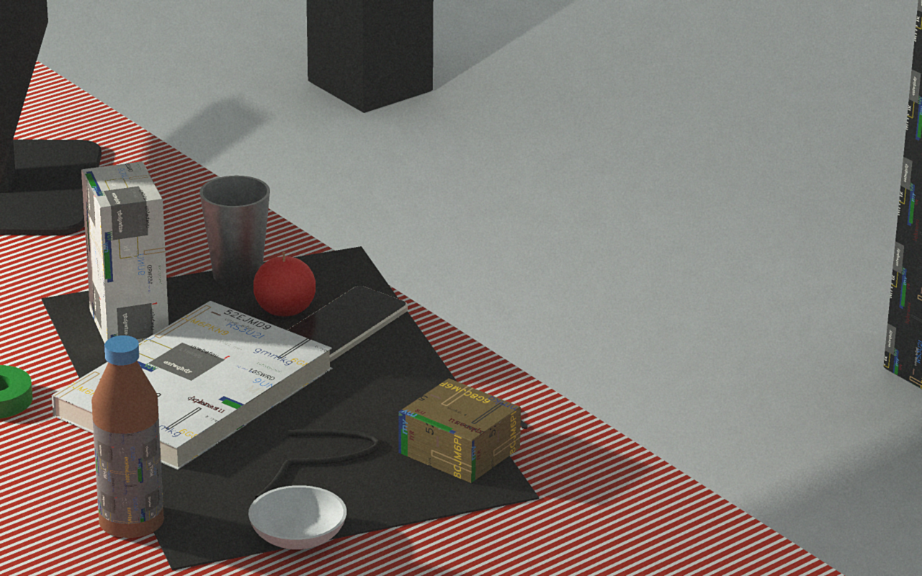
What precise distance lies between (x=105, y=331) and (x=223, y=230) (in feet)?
0.571

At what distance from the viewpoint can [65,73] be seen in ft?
18.310

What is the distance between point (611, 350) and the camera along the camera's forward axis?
465.3cm

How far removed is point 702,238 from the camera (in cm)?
499.8

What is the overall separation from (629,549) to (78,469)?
52.6cm

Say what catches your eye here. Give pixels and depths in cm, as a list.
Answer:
- box (124,250): 280.6 cm

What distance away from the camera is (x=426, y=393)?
269.8 cm

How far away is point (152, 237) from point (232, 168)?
242.0 centimetres

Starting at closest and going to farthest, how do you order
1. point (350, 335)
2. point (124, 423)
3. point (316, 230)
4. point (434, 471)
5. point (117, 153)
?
point (124, 423)
point (434, 471)
point (350, 335)
point (117, 153)
point (316, 230)

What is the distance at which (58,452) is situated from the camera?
105.99 inches

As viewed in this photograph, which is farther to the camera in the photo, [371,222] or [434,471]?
[371,222]

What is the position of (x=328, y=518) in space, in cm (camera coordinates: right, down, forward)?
(-12.1, 21.0, 257.9)

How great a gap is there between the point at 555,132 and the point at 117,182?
260.6 cm

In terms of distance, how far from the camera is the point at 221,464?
105.23 inches

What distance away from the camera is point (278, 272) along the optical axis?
2.889 metres

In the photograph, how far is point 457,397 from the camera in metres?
2.691

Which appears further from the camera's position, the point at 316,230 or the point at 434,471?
the point at 316,230

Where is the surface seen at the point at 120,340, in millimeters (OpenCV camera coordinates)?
(-300, 47, 2504)
